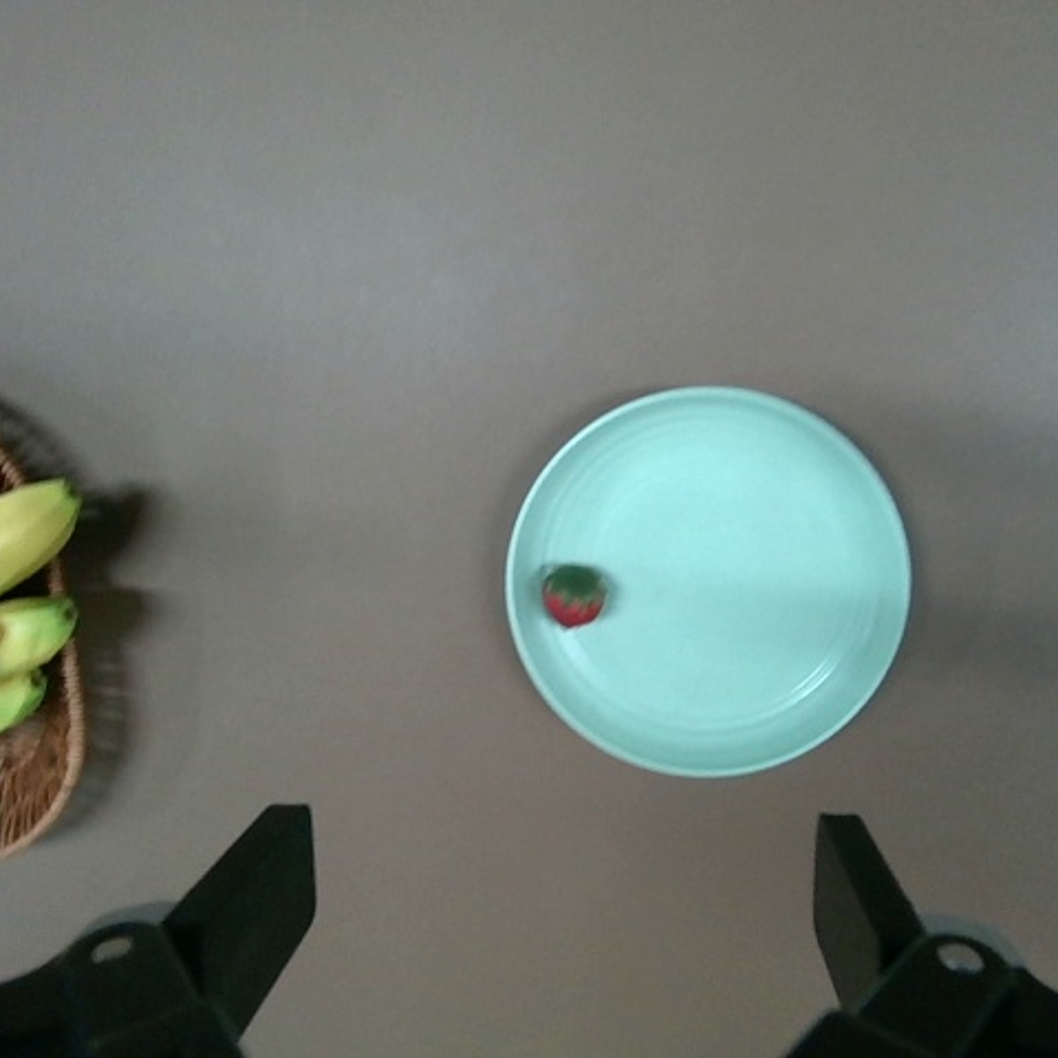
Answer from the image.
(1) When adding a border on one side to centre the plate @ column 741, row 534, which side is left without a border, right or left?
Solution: Left
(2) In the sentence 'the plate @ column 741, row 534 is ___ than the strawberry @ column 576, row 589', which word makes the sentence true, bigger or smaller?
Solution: Bigger
